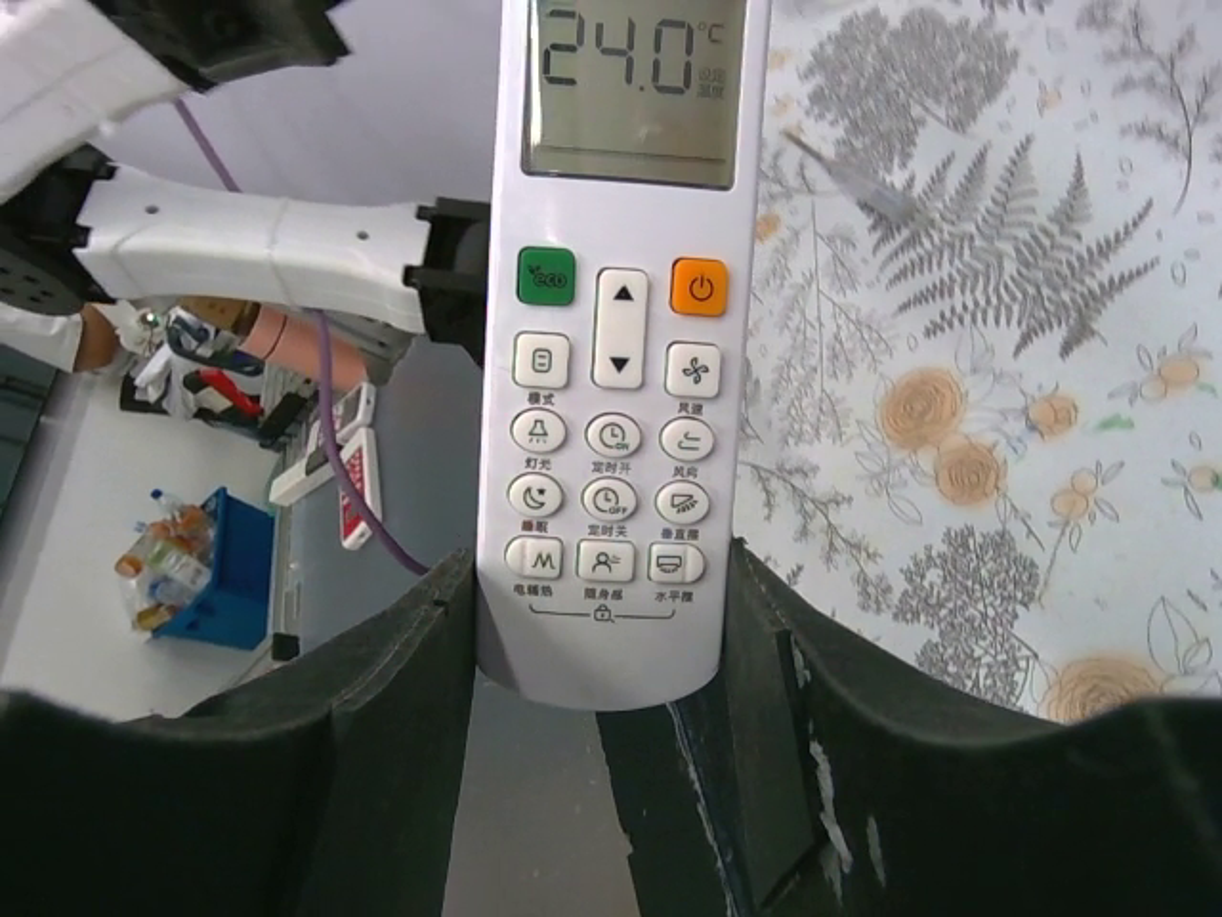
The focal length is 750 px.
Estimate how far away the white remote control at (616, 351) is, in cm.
13.0
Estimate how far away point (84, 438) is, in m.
2.26
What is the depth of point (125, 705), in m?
2.06
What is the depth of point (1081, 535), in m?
0.28
